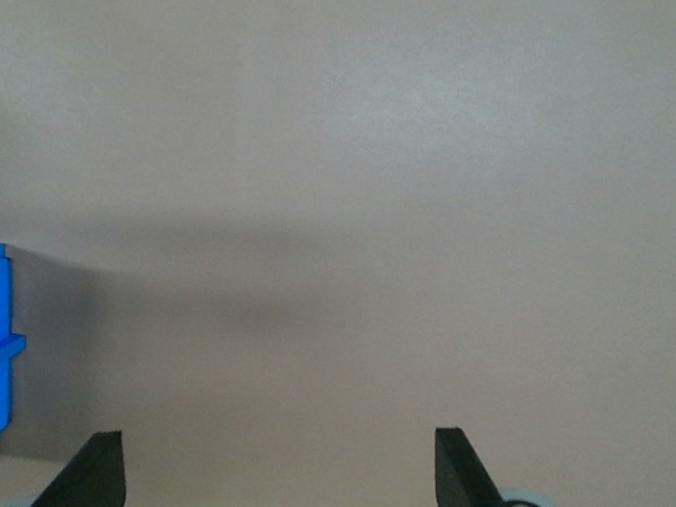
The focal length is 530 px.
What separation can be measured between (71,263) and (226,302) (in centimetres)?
19.5

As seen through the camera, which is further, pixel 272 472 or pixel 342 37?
pixel 272 472

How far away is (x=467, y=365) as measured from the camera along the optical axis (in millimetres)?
647

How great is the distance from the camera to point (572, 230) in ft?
2.020

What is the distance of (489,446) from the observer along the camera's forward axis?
665mm

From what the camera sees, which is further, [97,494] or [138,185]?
[138,185]

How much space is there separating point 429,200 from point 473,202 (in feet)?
0.164

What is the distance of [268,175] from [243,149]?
0.041m

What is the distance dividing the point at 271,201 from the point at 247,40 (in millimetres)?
181

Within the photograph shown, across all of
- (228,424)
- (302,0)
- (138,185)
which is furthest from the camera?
(228,424)

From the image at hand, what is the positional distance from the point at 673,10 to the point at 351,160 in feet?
1.232

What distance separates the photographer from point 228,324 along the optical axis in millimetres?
640

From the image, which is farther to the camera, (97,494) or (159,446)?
(159,446)

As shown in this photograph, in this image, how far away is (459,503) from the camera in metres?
0.126

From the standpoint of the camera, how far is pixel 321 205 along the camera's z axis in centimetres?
61.3

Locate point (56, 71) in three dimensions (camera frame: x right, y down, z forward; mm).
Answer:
(-324, -209, 588)

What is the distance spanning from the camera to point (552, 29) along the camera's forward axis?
574 mm

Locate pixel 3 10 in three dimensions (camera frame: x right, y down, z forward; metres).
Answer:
(-0.381, -0.277, 0.575)

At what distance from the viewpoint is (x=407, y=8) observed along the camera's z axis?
0.572 metres

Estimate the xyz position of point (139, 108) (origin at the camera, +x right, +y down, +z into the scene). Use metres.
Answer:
(-0.228, -0.167, 0.595)

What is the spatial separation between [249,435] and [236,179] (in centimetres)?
32.1

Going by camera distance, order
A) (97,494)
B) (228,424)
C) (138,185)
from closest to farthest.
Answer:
(97,494) → (138,185) → (228,424)

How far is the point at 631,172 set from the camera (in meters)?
0.603
